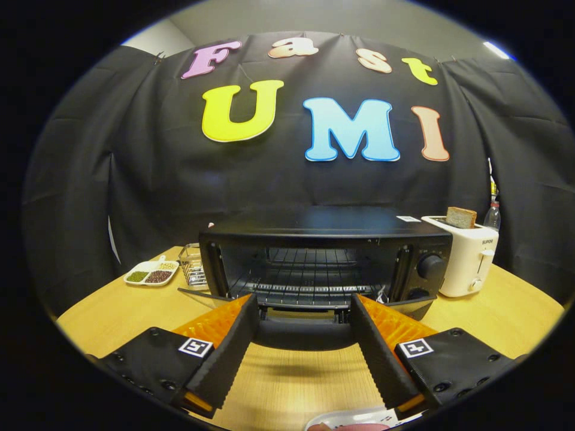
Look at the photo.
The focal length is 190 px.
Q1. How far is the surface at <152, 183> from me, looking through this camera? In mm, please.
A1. 642 millimetres

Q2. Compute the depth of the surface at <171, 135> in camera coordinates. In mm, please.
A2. 615 millimetres

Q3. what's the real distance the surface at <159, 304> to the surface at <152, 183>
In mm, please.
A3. 594 millimetres

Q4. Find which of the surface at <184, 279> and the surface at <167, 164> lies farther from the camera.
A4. The surface at <167, 164>

